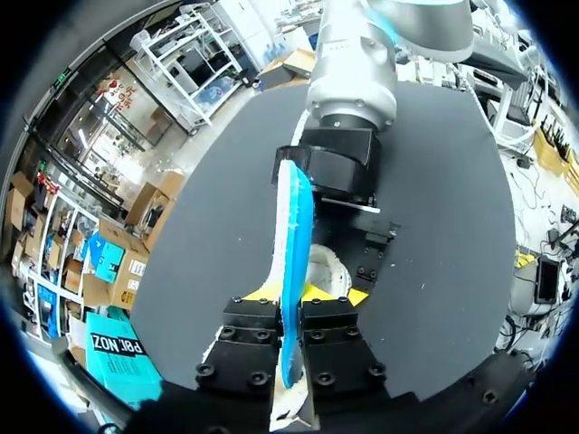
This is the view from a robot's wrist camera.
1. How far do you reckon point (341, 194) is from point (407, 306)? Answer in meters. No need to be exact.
Approximately 0.15m
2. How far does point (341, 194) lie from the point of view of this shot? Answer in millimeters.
Approximately 127mm
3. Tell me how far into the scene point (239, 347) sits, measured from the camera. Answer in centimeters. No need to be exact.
Approximately 6cm
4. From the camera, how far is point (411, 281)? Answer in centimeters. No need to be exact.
Approximately 17cm
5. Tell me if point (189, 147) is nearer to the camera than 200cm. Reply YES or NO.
NO
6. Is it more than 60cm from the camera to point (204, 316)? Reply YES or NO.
NO
